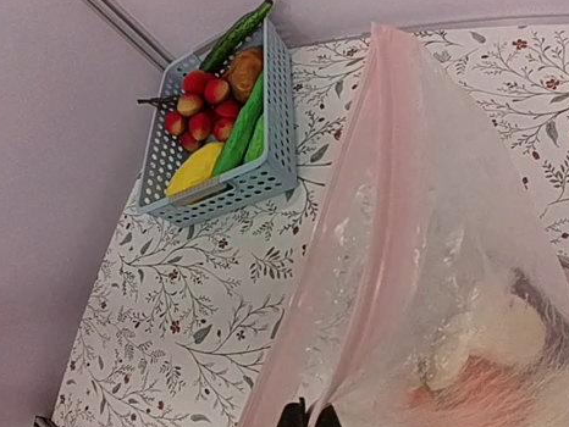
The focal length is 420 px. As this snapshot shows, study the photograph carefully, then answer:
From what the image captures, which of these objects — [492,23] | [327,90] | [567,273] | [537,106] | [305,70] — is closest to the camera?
[567,273]

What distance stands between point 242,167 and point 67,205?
1.315ft

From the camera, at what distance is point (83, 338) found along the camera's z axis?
0.616 m

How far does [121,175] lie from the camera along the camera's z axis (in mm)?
752

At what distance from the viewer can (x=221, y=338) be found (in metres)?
0.471

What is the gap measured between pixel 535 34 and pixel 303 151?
33.5 centimetres

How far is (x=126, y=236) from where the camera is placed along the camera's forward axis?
2.170 feet

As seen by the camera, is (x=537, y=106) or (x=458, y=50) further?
(x=458, y=50)

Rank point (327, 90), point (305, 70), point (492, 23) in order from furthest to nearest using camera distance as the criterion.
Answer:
point (305, 70)
point (327, 90)
point (492, 23)

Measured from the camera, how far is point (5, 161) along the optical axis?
567 mm

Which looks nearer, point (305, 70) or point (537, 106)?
point (537, 106)

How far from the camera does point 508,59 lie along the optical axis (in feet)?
1.378

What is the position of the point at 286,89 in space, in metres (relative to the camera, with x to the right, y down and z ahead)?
(0.002, -0.173, 0.564)

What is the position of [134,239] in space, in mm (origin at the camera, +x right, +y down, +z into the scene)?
(-241, 43, 643)

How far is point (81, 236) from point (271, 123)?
1.439 ft

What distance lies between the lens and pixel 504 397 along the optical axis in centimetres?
24.5

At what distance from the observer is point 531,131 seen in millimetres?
372

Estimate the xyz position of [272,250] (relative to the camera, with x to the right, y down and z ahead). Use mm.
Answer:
(-14, 43, 486)

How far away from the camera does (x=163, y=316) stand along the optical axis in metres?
0.538

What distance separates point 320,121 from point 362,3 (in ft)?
0.616

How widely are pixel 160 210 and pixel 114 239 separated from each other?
211 millimetres

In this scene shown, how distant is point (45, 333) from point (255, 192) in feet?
1.546

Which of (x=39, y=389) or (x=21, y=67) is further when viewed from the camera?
(x=39, y=389)
